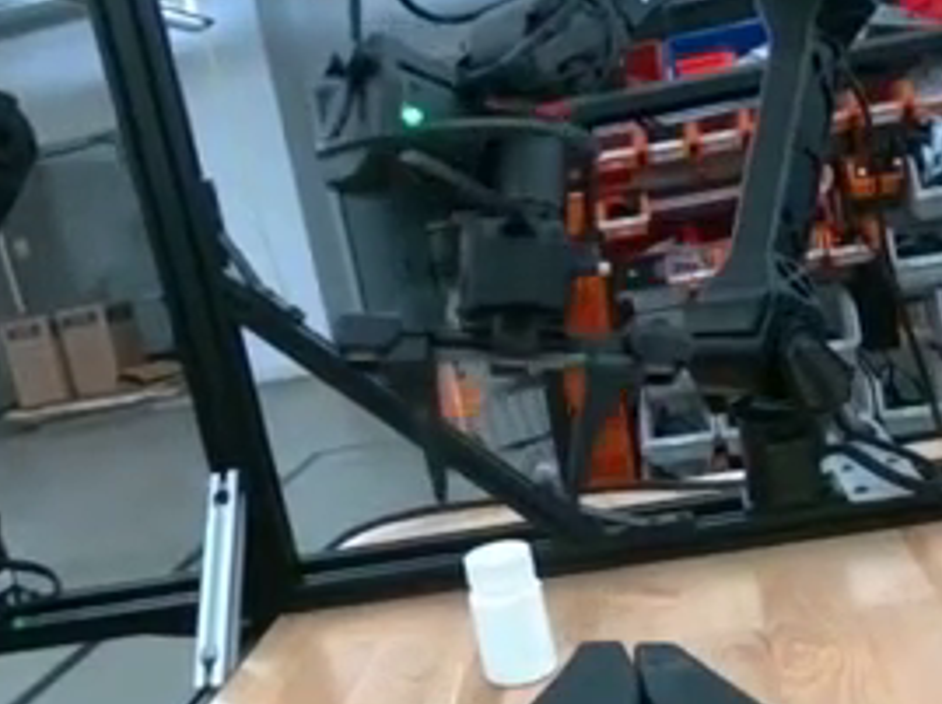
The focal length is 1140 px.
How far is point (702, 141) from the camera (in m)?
2.080
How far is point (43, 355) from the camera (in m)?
4.779
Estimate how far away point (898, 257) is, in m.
2.058
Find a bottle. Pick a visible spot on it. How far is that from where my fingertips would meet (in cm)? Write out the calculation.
Where the fingertips would meet: pixel (622, 684), depth ≈ 10.9 cm
Bottle: pixel (502, 576), depth ≈ 58.7 cm
Ahead = object depth - fingertip depth = 58.7 - 10.9 = 47.8 cm
Right of the fingertips ≈ -1.6 cm
Down from the fingertips ≈ 2.5 cm
Total distance = √(ahead² + right² + down²) = √(47.8² + (-1.6)² + 2.5²) = 47.9 cm
